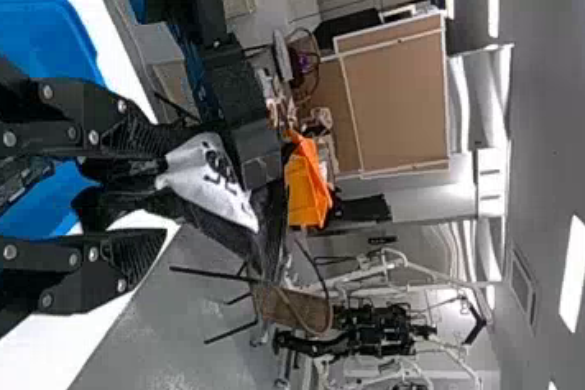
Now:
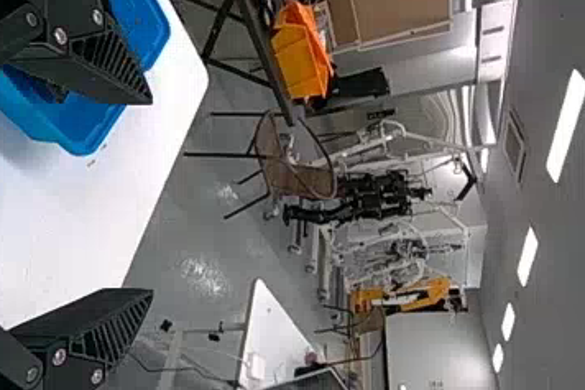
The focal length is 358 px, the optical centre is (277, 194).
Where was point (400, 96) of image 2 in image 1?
[401, 223]
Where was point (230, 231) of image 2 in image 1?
[210, 358]
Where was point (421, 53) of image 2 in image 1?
[421, 186]
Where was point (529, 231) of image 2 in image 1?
[551, 387]
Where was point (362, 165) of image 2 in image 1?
[361, 290]
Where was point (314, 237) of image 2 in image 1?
[306, 370]
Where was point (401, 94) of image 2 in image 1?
[403, 222]
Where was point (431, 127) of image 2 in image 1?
[433, 258]
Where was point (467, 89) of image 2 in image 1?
[468, 223]
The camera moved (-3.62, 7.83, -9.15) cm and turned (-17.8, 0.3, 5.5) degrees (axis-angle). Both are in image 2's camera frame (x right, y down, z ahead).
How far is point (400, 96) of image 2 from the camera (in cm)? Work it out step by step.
In image 1: (401, 223)
Lens distortion: small
With the camera's turn undone = (401, 223) rotated by (17.8, -0.3, -5.5) degrees = (399, 98)
Disparity in y = 98 - 96 = 2 px, too small to triangulate
Depth by eye ~ 471.7 cm
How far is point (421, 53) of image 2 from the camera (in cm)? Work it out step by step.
In image 1: (421, 186)
Lens distortion: small
With the camera's turn undone = (421, 186) rotated by (17.8, -0.3, -5.5) degrees = (421, 55)
Disparity in y = 55 - 53 = 2 px, too small to triangulate
Depth by eye ~ 477.9 cm
